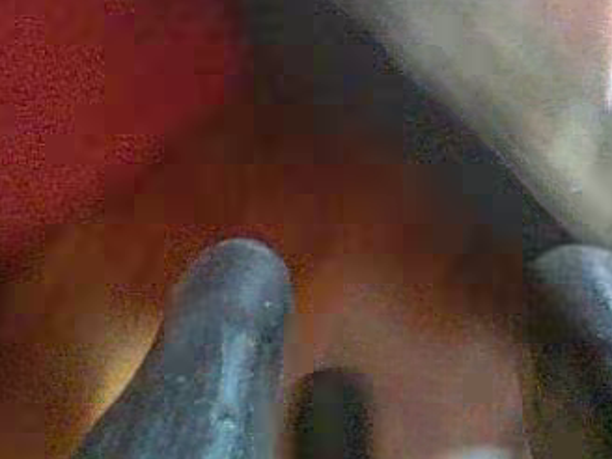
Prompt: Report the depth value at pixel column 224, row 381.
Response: I'd say 6.8 cm.

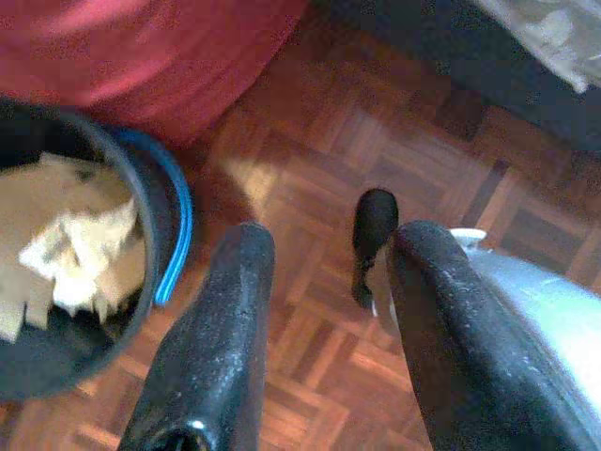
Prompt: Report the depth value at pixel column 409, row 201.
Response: I'd say 63.5 cm.

